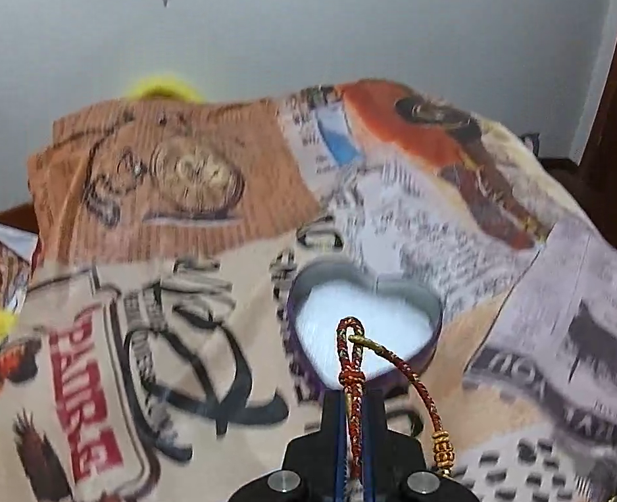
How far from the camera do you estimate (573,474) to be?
153mm

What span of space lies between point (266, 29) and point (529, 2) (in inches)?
43.90

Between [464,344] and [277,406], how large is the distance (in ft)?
0.42

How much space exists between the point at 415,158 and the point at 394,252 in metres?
0.31

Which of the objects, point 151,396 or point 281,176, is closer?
point 151,396

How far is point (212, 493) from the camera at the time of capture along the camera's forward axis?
188 mm

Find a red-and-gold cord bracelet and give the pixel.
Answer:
(408, 377)

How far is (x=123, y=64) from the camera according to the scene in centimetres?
109.5

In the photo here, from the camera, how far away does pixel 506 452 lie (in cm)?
16.6

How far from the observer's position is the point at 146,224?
17.31 inches

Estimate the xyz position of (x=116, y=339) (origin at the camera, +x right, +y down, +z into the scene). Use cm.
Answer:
(-13.4, 5.6, 25.2)

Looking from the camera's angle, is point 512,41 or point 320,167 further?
point 512,41

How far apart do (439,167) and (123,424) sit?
52.5 cm

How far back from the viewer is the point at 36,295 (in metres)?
0.36

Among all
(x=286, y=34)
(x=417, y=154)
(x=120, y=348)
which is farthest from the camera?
(x=286, y=34)

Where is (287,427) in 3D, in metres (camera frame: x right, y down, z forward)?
(-0.014, 0.103, 0.222)

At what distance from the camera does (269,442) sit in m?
0.21

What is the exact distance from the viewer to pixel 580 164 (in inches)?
72.47
